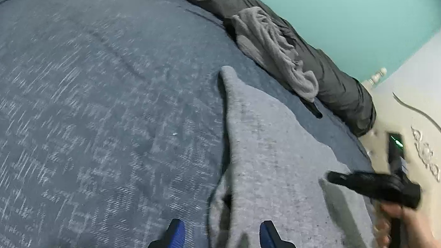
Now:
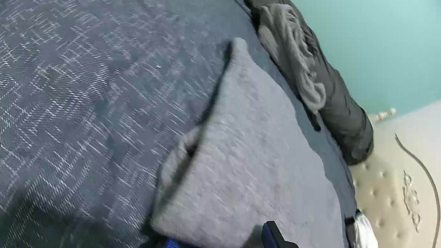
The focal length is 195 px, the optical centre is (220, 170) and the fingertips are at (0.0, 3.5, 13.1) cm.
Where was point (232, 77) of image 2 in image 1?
[235, 117]
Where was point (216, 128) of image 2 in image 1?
[240, 180]
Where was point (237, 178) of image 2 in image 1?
[266, 214]
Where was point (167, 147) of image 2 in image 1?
[206, 200]
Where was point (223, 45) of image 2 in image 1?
[214, 78]
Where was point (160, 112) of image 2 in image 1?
[191, 175]
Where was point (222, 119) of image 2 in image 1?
[242, 170]
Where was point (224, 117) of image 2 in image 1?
[243, 168]
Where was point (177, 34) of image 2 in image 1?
[175, 91]
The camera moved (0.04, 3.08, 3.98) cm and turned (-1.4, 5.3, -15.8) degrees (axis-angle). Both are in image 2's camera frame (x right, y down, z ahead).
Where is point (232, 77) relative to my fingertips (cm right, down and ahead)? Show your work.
Match in image 1: (235, 117)
Lens distortion: too large to triangulate
Depth by eye ~ 19.1 cm
Right of the camera ~ 1.3 cm
Down from the camera ~ -9.9 cm
Offset = (right, down, depth) - fingertips = (1.3, -9.9, 19.1) - (0.0, 3.5, 13.1) = (1.3, -13.4, 6.0) cm
Between the fingers? no
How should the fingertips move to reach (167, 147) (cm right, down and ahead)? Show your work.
Match in image 1: (206, 200)
Lens distortion: small
Corrected for the turn = (206, 200) rotated by (1.4, -5.3, 15.8) degrees = (181, 188)
Shift in y = 188 - 147 = 41 px
Pixels from centre = 188 - 170 = 18 px
Depth = (focal length * move down - pixels from centre * move ahead) / shift = (195 * 3.08 - 18 * 3.98) / 41 = (600.6 - 71.64) / 41 = 528.96 / 41 = 12.9 cm
Right of the camera = (x - centre x) * depth / focal length = (167 - 220) * 12.9 / 195 = -3.5 cm
Down from the camera = (y - centre y) * depth / focal length = (147 - 170) * 12.9 / 195 = -1.5 cm
Offset = (right, down, depth) - fingertips = (-3.5, -1.5, 12.9) - (0.0, 3.5, 13.1) = (-3.5, -5.0, -0.2) cm
Between the fingers? no
